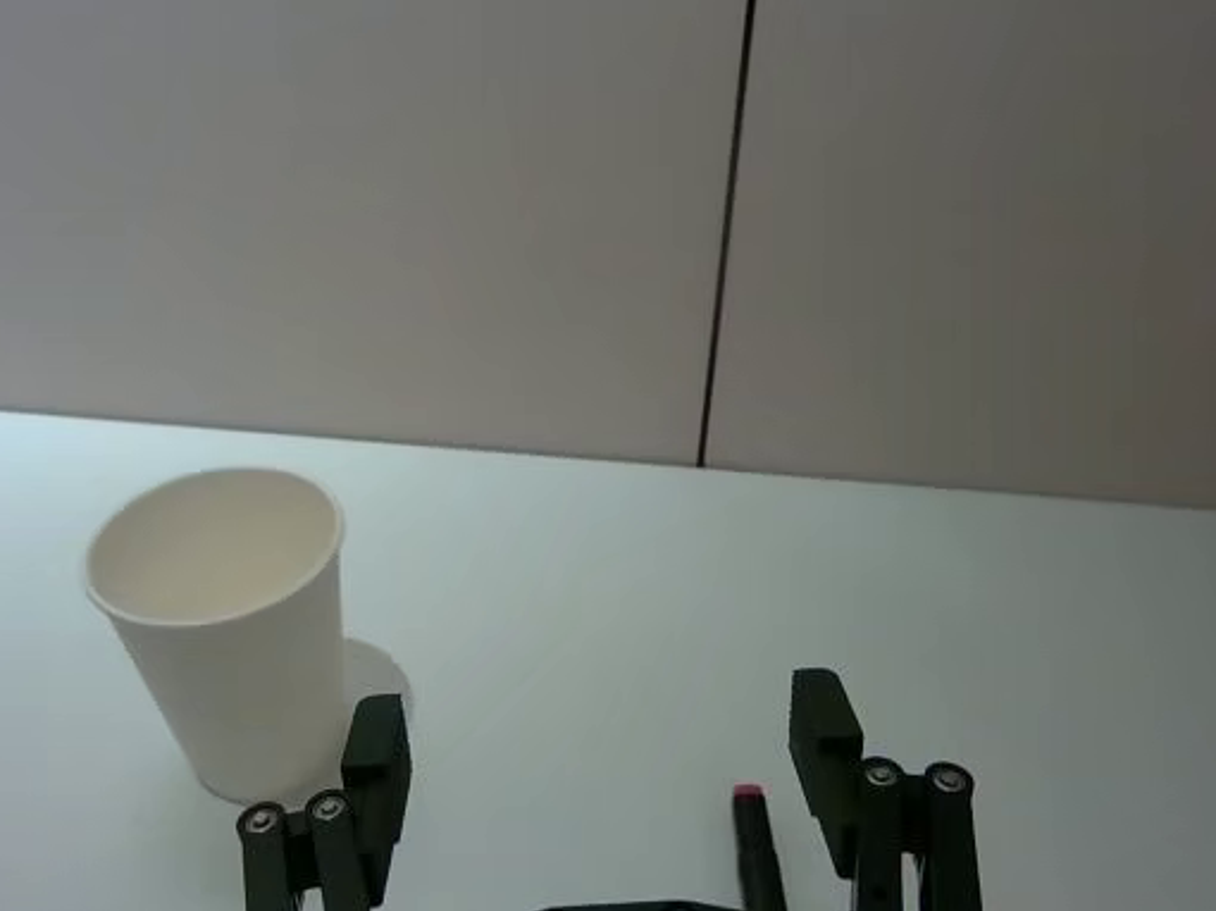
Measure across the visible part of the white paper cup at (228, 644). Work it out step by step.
Actual size ~ 7.7 cm
Endpoints: (150, 691), (339, 579)
Size in pixels = sqrt((339 - 150)**2 + (691 - 579)**2) = 220 px
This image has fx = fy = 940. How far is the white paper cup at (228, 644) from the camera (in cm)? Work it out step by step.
Distance = focal length * actual size / size in pixels = 940 * 7.7 / 220 = 32.9 cm
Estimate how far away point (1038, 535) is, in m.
0.539
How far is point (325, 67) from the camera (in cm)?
46.2
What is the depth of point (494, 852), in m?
0.382
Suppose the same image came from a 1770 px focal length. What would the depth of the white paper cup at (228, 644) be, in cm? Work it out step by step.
Distance = focal length * actual size / size in pixels = 1770 * 7.7 / 220 = 62.0 cm
